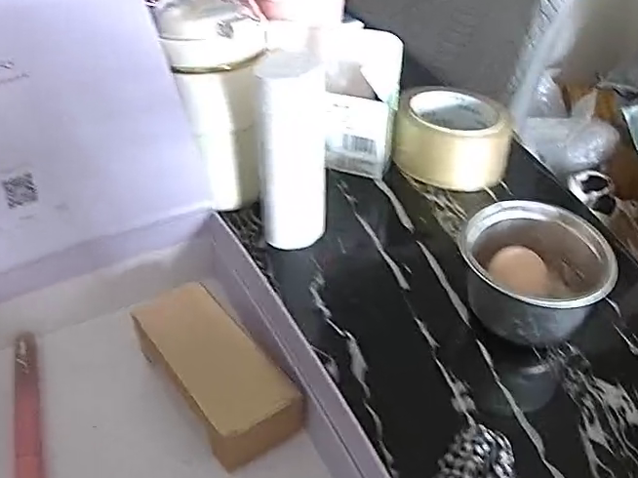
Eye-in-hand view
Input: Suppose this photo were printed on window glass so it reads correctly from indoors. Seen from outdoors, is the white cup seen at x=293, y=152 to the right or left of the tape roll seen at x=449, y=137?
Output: right
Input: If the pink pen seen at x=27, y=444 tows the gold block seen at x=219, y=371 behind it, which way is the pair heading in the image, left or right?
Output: left
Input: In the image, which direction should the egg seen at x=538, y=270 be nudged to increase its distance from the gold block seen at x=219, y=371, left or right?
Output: right
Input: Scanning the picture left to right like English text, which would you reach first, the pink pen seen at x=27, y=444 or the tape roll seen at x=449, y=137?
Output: the pink pen
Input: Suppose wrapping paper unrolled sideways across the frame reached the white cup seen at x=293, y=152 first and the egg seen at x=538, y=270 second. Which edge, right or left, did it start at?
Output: left
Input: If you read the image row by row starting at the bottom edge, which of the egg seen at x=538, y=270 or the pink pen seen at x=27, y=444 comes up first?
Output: the pink pen
